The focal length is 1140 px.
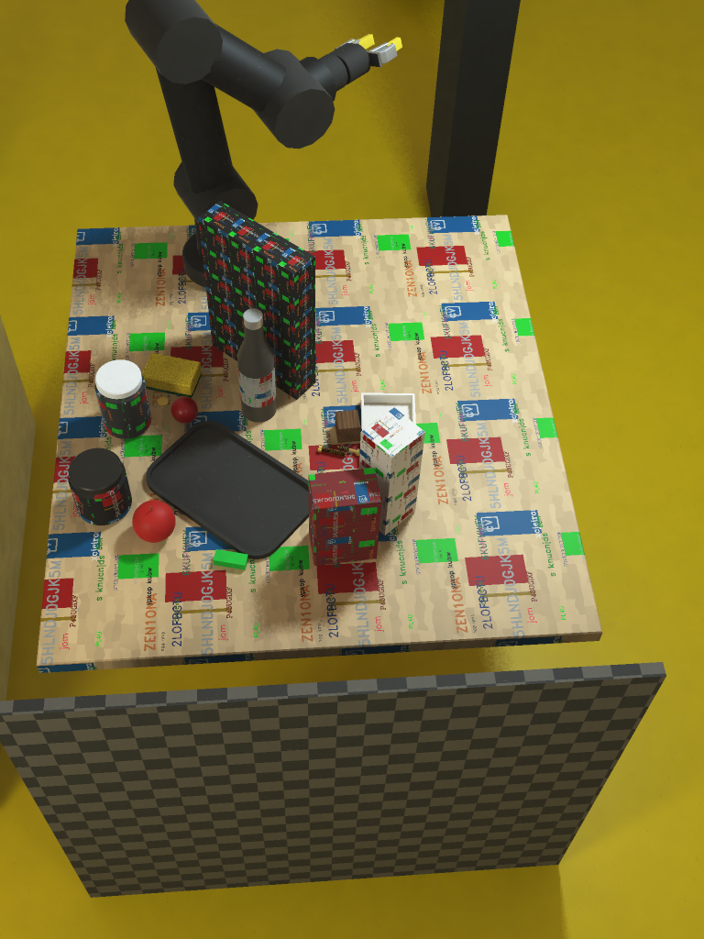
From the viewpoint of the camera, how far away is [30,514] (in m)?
2.549

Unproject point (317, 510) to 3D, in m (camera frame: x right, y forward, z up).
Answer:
(-0.050, 1.647, -0.059)

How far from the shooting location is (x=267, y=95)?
1.797 meters

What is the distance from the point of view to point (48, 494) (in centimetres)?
258.2

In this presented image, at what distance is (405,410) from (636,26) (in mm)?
2371

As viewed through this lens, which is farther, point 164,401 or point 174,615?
point 164,401

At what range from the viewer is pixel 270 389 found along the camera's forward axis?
1882mm

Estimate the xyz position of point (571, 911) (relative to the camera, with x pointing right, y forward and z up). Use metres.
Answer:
(0.401, 2.076, -0.806)

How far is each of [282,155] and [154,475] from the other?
1705 millimetres

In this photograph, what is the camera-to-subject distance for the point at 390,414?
168.4cm

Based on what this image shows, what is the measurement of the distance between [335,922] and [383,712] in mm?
751

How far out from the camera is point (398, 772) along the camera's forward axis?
167.6 cm

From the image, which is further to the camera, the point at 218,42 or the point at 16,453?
the point at 16,453

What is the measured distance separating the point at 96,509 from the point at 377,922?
92.4 centimetres

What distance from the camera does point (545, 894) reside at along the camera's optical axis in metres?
2.092

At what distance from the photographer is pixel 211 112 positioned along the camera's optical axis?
1834 mm

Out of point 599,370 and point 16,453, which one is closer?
point 16,453

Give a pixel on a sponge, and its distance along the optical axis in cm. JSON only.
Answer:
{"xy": [171, 375], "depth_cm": 195.1}
